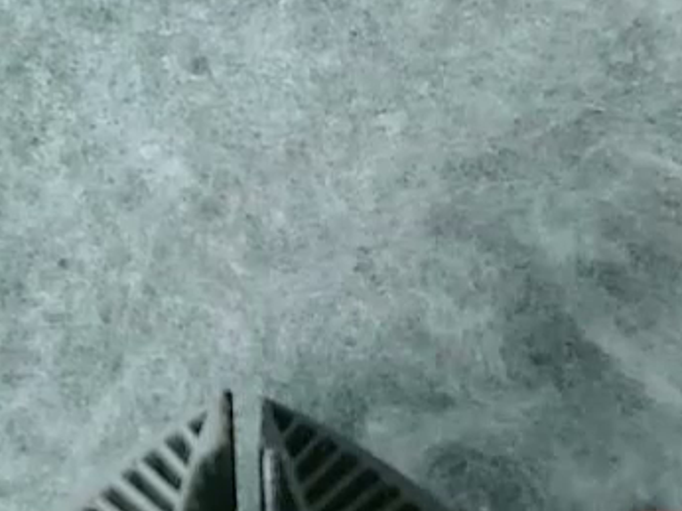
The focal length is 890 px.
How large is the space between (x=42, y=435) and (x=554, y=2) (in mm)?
130

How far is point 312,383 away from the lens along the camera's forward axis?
0.153m

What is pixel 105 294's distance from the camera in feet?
0.518

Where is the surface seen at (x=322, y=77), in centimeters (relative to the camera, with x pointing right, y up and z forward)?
(-0.4, 3.5, 17.7)

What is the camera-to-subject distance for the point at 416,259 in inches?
6.47

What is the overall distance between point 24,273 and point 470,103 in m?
0.090

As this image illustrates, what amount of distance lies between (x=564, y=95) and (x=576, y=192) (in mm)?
21

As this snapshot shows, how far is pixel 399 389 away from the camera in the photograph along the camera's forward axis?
0.155 meters

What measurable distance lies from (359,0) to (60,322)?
3.44 inches

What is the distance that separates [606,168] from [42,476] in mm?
117

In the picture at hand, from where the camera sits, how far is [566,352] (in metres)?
0.159

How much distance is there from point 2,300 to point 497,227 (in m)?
0.090

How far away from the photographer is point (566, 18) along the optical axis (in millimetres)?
184

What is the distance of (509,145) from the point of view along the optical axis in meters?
0.173

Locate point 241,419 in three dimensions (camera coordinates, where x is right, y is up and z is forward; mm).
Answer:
(-17, -28, 151)

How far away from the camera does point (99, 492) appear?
0.107 meters

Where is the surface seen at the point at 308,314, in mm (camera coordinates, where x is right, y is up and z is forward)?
(-6, -11, 157)

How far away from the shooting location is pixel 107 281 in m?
0.158
